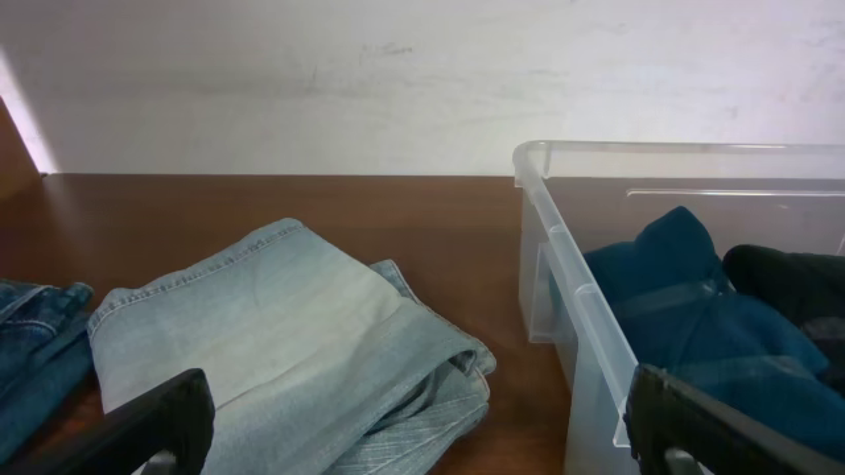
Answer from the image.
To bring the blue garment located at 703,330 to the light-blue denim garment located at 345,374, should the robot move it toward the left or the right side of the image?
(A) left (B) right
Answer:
A
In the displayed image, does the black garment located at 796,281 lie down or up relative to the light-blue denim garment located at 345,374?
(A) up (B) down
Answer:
A
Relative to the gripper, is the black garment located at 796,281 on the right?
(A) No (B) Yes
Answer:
B
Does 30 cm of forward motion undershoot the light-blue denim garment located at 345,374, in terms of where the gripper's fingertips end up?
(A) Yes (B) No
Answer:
B
